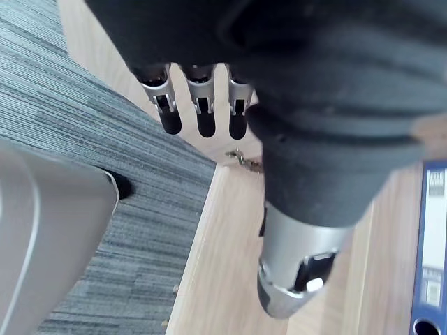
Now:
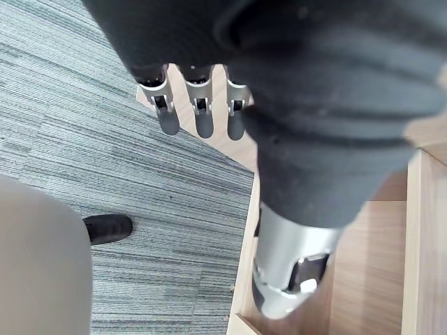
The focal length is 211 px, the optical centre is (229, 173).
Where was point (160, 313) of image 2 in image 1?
[80, 313]
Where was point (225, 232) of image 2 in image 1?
[173, 225]
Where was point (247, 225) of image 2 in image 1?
[202, 220]
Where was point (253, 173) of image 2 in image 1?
[214, 163]
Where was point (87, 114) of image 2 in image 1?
[12, 70]
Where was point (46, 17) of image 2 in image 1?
out of view
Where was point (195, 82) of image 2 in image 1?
on the gripper
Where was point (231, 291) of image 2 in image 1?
[174, 293]
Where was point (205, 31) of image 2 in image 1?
on the gripper
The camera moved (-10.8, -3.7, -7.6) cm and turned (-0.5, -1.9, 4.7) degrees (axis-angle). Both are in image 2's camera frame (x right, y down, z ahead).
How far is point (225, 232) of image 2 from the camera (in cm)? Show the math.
In image 1: (173, 225)
Lens distortion: small
Corrected for the turn = (173, 225) rotated by (0.5, 1.9, -4.7) degrees = (185, 227)
Parallax in x = 185 - 225 = -40 px
Pixels from centre = 185 - 229 = -44 px
Depth = (focal length · move right - pixels from centre · move ahead) / parallax = (211 · (-10.8) - (-44) · (-7.6)) / (-40) = (-2278.8 - 334.4) / (-40) = -2613.2 / (-40) = 65.3 cm
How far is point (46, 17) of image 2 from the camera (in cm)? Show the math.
In image 1: out of view, so can't triangulate
Depth ≈ 51.3 cm
